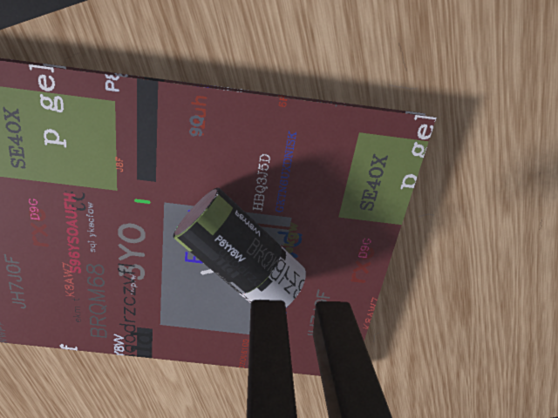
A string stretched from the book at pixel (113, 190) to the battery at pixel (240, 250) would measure 6.1 cm.
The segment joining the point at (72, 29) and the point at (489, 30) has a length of 15.6 cm.
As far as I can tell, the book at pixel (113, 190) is 14.7 cm from the camera.
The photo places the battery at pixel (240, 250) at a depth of 13.3 cm.
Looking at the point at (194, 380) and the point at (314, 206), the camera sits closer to the point at (314, 206).
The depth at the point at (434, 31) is 14.1 cm.
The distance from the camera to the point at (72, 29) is 13.2 cm.
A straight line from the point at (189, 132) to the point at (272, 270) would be 6.2 cm long.
